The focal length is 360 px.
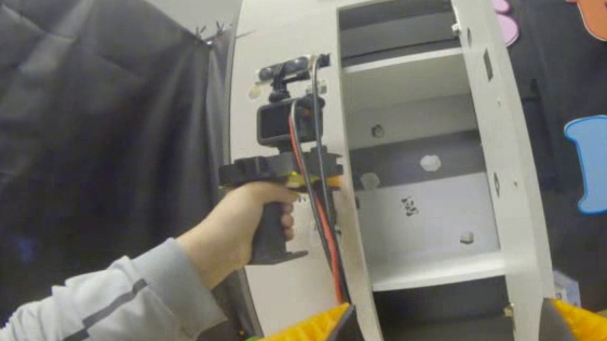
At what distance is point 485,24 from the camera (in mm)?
309

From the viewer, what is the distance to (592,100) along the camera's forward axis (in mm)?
702

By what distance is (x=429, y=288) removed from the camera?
33.14 inches

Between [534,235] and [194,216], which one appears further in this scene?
[194,216]

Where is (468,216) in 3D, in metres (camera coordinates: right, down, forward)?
(0.402, 0.134, 0.779)

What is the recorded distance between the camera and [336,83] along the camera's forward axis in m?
0.623

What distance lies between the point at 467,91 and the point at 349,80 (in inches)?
12.81

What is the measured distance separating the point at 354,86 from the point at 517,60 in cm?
54.3

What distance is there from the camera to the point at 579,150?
27.99 inches

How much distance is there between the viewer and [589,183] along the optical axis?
0.691 m

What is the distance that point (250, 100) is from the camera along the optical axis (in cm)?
67.0

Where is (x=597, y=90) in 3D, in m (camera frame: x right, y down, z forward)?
(0.813, -0.276, 0.695)

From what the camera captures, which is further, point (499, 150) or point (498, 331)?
point (498, 331)

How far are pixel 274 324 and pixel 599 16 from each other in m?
1.319

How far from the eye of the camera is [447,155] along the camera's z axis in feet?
2.666

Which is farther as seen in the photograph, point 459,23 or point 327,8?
point 327,8

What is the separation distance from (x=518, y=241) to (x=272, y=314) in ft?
1.427
